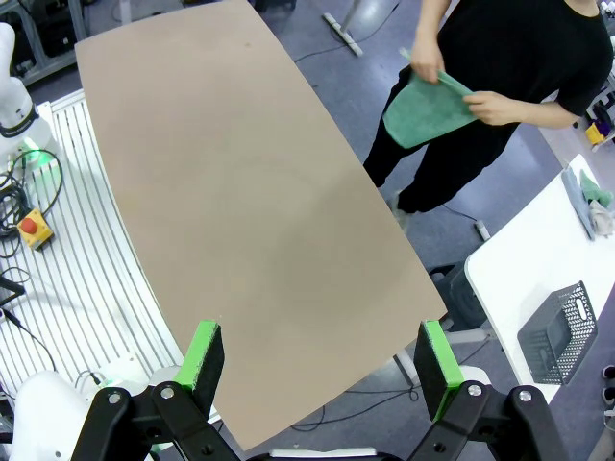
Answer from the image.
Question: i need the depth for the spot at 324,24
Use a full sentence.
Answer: The camera is separated from the spot at 324,24 by 2366 millimetres.

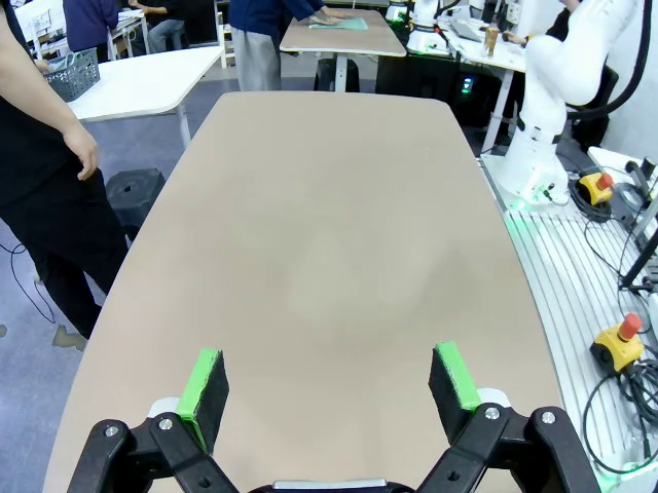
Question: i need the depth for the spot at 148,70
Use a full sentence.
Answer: The camera is separated from the spot at 148,70 by 1136 millimetres.

